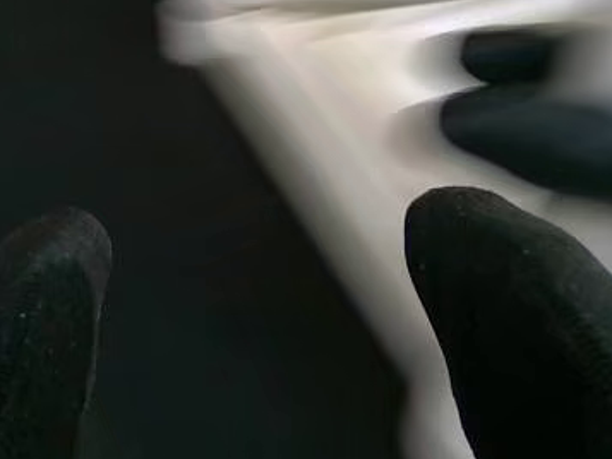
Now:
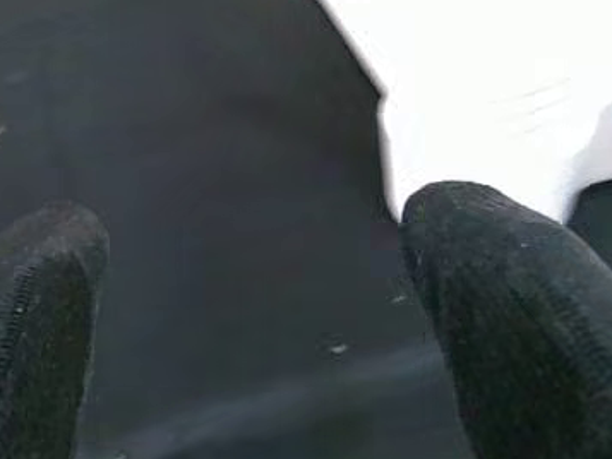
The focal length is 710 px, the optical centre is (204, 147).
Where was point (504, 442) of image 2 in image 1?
on the gripper
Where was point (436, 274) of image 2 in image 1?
on the gripper
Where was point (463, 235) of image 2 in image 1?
on the gripper
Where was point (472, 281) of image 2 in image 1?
on the gripper
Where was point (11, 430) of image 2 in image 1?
on the gripper
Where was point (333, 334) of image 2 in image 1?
out of view
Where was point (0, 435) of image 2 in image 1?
on the gripper
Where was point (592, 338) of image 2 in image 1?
on the gripper
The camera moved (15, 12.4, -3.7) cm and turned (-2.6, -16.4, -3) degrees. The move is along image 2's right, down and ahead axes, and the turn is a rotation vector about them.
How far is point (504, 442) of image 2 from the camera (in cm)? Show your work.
In image 1: it moves with the camera, so can't triangulate
Depth by eye: about 7.4 cm
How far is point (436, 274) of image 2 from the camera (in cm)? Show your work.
In image 1: it moves with the camera, so can't triangulate
Depth by eye: about 8.9 cm
